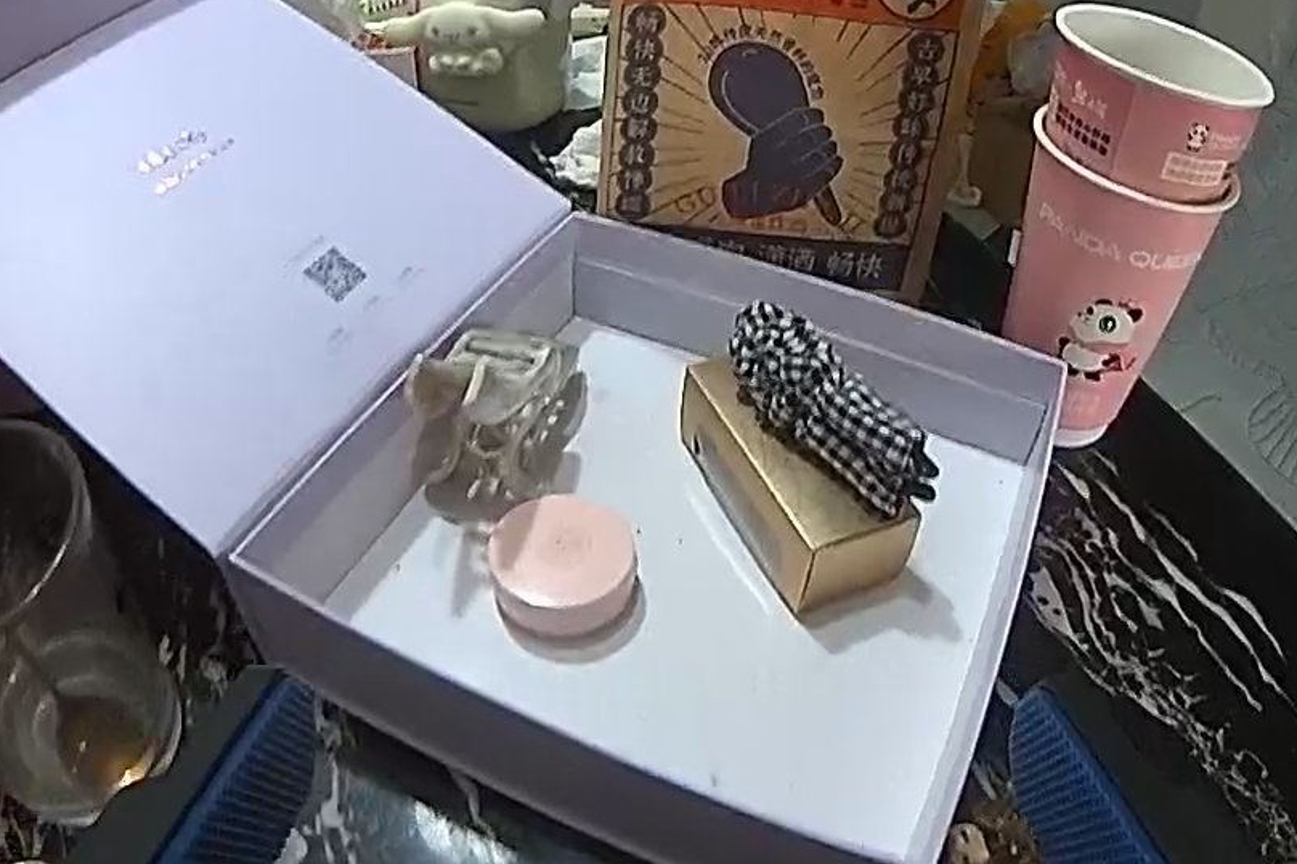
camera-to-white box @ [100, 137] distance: 335 mm.
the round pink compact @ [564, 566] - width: 49 mm.
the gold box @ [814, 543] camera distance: 314 mm.
